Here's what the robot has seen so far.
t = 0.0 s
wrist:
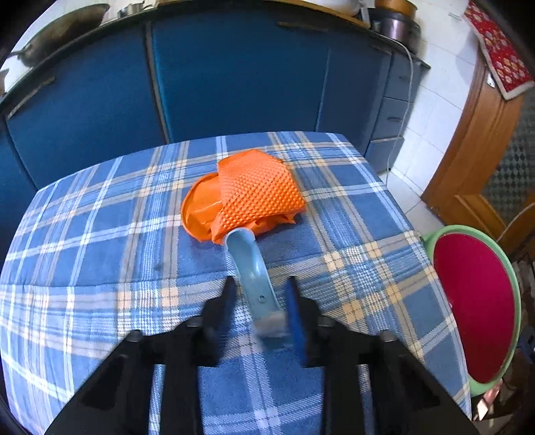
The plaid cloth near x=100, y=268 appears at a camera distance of 13 cm.
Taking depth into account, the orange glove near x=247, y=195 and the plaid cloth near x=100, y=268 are 14 cm apart.
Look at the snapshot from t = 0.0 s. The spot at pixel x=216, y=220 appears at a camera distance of 13 cm.
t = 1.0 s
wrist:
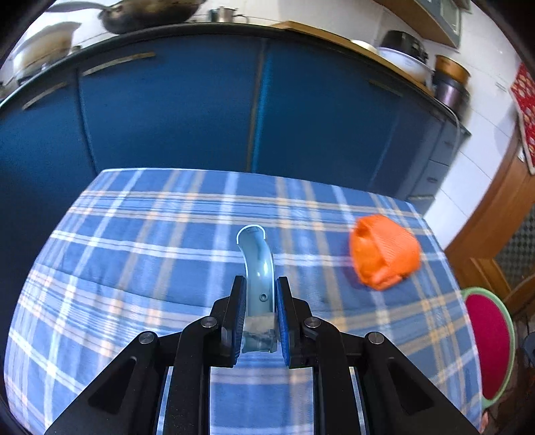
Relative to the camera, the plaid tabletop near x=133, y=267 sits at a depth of 16 cm.
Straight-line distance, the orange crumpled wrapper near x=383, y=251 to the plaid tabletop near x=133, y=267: 24 cm.
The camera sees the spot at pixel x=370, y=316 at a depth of 16 cm.
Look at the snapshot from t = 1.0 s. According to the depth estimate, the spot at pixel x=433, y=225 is 104 cm from the camera.
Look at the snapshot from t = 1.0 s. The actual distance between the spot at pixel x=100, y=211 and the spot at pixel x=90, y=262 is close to 8 cm.
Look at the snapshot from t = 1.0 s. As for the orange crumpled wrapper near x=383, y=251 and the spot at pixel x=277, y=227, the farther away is the spot at pixel x=277, y=227.
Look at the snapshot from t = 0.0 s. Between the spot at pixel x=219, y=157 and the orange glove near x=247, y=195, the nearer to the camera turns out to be the orange glove near x=247, y=195.
